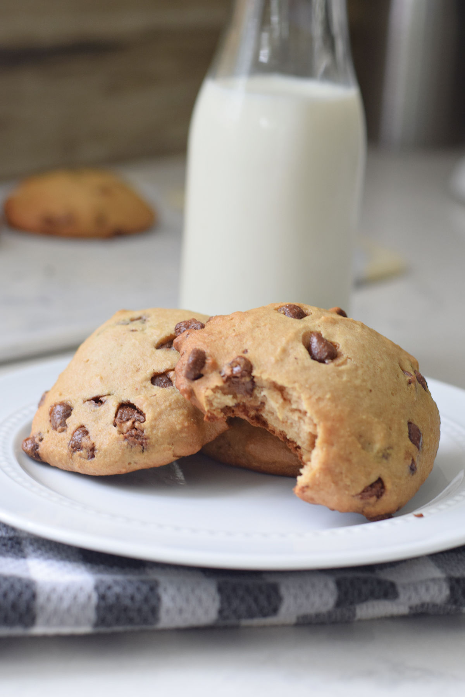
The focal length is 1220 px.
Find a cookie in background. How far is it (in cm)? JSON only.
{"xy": [78, 205], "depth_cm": 58.3}
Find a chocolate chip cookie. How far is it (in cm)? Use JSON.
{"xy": [319, 399], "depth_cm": 31.1}
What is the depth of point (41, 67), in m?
0.70
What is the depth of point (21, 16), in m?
0.68
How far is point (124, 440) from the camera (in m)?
0.32
